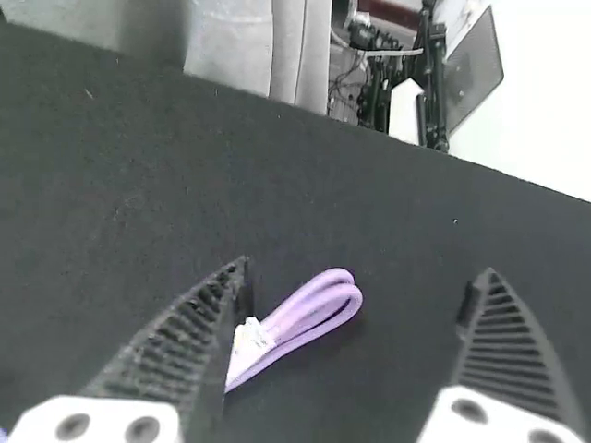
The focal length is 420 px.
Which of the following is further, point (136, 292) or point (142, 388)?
point (136, 292)

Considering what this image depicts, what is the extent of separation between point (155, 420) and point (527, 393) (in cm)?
7.6

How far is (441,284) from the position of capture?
0.854 ft

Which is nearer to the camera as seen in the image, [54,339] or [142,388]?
[142,388]

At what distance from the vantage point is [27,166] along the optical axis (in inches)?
9.32

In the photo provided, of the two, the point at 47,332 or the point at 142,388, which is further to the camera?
the point at 47,332

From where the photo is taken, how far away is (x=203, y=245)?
9.28 inches

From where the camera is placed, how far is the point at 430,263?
0.875ft

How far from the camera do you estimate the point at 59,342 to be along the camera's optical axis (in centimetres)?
19.7

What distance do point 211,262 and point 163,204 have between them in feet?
0.149

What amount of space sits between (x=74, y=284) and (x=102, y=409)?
15.4 cm

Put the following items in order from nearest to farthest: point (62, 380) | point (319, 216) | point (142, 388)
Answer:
point (142, 388)
point (62, 380)
point (319, 216)

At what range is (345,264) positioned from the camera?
25.1 cm

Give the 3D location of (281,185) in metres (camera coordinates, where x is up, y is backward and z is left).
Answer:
(0.021, -0.269, 0.006)

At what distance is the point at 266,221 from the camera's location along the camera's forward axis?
0.828 ft

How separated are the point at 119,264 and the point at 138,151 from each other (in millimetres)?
75

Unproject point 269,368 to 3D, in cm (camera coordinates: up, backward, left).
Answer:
(-7.7, -21.3, 1.1)

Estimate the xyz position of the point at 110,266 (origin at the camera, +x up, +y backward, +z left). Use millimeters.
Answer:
(-25, -219, 94)

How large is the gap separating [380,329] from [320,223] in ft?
0.233

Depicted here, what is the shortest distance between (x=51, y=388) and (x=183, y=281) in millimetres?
74

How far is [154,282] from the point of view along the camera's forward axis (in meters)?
0.220

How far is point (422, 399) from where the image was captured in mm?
222

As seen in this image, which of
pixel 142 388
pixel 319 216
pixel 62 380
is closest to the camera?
pixel 142 388
